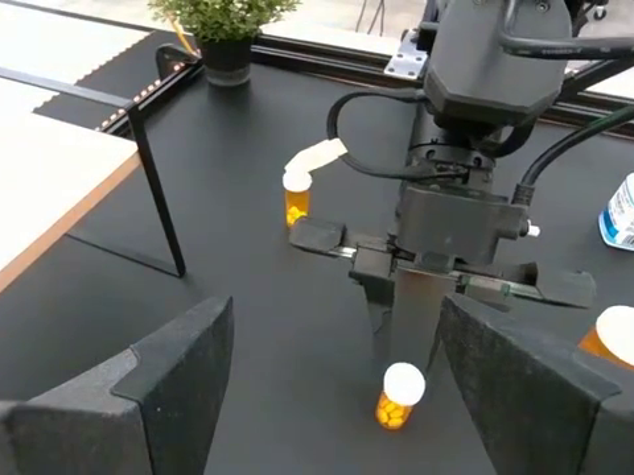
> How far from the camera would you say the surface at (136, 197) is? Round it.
Roughly 48 cm.
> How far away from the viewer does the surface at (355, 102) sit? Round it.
Roughly 64 cm.
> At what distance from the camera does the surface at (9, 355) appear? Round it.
Roughly 34 cm.
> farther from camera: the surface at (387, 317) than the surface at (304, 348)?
No.
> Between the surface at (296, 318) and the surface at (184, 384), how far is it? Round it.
Roughly 31 cm.
